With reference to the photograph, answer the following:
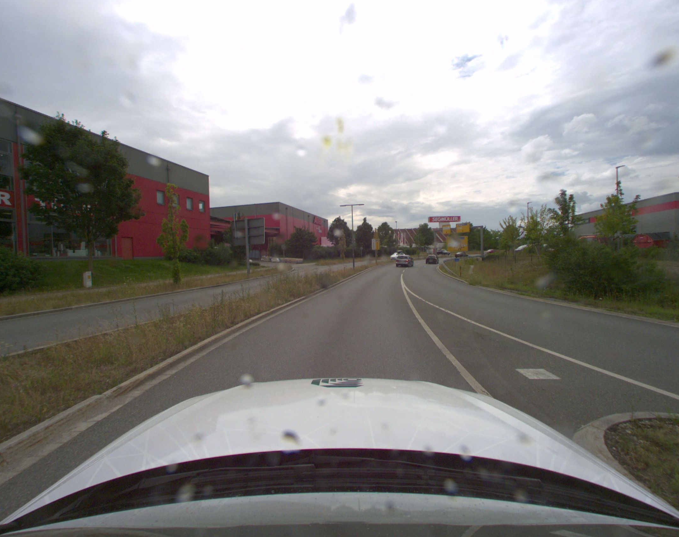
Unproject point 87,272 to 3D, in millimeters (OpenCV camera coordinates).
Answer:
(-17353, 274, 20700)

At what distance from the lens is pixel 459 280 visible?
23231mm

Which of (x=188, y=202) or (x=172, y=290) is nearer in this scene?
(x=172, y=290)

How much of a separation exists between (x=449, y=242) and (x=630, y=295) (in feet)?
93.7

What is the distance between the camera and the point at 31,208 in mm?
21499

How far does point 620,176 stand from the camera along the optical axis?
2683 cm

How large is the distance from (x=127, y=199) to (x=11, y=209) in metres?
8.59

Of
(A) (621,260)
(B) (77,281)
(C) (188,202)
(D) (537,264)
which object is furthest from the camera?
(C) (188,202)

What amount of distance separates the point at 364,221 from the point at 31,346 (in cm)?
7420

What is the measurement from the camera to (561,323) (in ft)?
26.8

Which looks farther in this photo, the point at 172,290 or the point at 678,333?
the point at 172,290

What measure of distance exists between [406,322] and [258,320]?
3.85 metres

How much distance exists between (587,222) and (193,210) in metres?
41.7

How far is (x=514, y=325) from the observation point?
311 inches

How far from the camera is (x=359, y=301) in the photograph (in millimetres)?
12152

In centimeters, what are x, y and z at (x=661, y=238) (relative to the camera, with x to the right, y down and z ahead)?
(4047, -374, 3970)

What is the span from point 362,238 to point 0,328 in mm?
70132

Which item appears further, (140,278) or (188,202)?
(188,202)

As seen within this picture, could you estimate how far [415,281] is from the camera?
22588 millimetres

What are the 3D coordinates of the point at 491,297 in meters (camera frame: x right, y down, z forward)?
(6.92, 1.30, 14.29)

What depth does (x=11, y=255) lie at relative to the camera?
47.8ft

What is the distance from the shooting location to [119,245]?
91.8 ft

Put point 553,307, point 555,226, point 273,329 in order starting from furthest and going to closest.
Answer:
point 555,226, point 553,307, point 273,329
